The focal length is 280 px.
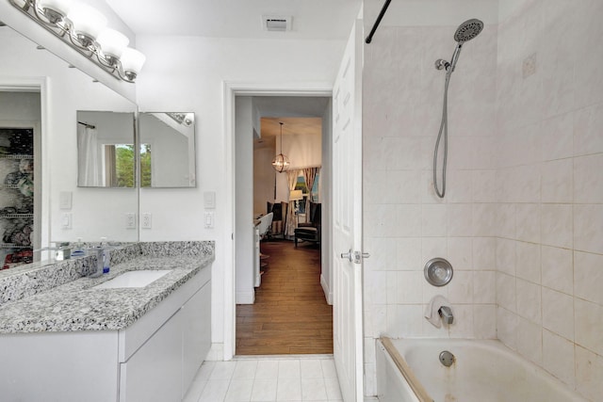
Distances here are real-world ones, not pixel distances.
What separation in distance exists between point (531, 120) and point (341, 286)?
4.58ft

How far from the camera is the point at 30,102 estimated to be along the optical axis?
1200 mm

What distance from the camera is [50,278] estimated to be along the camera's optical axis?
4.26 ft

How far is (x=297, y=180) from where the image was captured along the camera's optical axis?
7574mm

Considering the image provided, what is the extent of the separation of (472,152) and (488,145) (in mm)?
109

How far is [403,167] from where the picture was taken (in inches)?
68.6

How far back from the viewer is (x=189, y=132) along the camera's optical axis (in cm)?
208

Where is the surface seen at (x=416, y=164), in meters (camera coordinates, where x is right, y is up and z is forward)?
(0.72, 0.23, 1.74)

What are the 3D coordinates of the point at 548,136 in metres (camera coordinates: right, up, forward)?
(1.23, 0.32, 1.38)

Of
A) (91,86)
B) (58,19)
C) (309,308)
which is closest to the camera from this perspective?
(58,19)

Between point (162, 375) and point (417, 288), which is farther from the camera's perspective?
point (417, 288)

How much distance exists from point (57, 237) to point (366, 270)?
5.47 ft

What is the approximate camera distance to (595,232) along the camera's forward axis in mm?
1159

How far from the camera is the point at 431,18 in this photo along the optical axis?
1732mm

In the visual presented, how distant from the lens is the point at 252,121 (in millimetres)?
3459

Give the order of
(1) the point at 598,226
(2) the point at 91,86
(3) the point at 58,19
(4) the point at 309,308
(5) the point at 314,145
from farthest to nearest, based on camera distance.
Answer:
1. (5) the point at 314,145
2. (4) the point at 309,308
3. (2) the point at 91,86
4. (3) the point at 58,19
5. (1) the point at 598,226

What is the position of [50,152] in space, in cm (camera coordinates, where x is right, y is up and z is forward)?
(-118, 23, 131)

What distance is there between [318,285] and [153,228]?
2.36 meters

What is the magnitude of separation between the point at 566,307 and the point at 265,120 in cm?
535

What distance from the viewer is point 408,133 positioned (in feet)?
5.72

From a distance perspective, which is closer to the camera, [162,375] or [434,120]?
[162,375]

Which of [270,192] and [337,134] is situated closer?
[337,134]

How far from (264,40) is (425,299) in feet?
7.02
